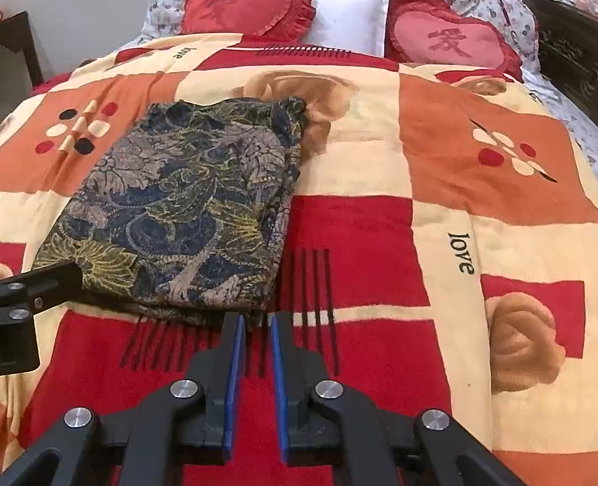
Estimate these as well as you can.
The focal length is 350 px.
greater camera distance (pixel (472, 114), pixel (503, 52)) = pixel (503, 52)
pixel (367, 210) depth estimate = 32.1 cm
pixel (412, 21) range from camera = 81.6 cm
proximity winner pixel (199, 215) vs pixel (49, 200) = pixel (199, 215)
pixel (411, 132) distance to camera = 40.1 cm
3D dist pixel (503, 52) to pixel (412, 21) = 28.5 cm
